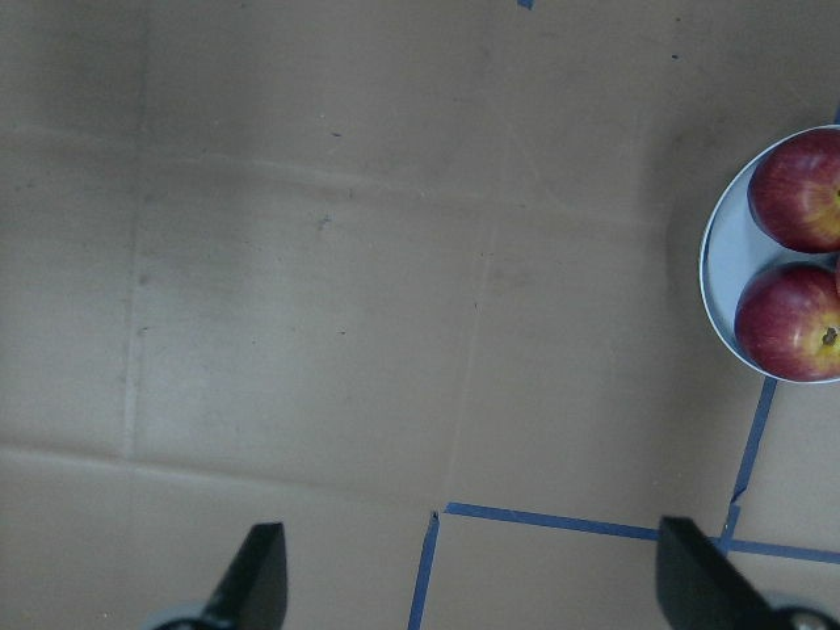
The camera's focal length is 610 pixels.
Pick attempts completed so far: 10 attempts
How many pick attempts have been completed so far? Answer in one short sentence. So far, 10 attempts have been completed.
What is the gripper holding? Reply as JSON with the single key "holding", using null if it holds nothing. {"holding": null}
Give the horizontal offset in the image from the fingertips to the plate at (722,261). 203 mm to the right
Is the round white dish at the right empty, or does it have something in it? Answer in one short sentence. It has dark red fruit in it.
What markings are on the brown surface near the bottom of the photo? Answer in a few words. Thin blue lines
